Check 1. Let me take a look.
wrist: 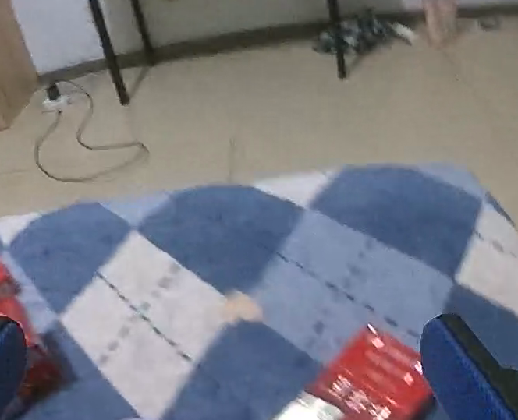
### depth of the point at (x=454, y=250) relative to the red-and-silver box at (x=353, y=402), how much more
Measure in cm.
Approx. 7.6cm

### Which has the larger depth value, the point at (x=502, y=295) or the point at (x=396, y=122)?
The point at (x=396, y=122)

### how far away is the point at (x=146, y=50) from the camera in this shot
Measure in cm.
Approx. 200.2cm

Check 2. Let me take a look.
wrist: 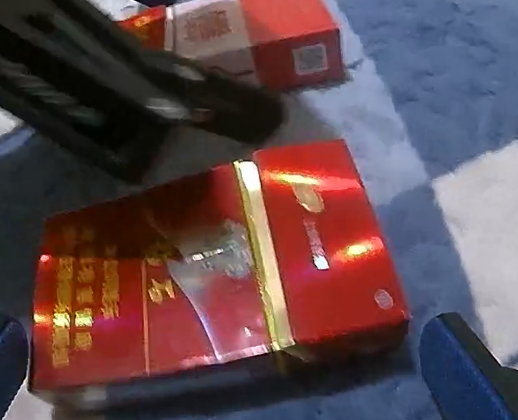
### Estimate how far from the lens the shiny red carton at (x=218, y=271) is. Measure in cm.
Approx. 10.9cm

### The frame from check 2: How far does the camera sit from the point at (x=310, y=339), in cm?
Approx. 9.7cm

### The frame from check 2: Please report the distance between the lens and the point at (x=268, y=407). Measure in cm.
Approx. 10.5cm

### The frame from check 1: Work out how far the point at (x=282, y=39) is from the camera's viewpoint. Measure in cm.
Approx. 203.4cm

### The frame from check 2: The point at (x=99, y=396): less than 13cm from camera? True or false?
True

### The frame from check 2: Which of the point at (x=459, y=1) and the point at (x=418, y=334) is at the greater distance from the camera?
The point at (x=459, y=1)

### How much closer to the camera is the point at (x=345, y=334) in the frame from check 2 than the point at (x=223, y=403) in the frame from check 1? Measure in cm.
19.6cm

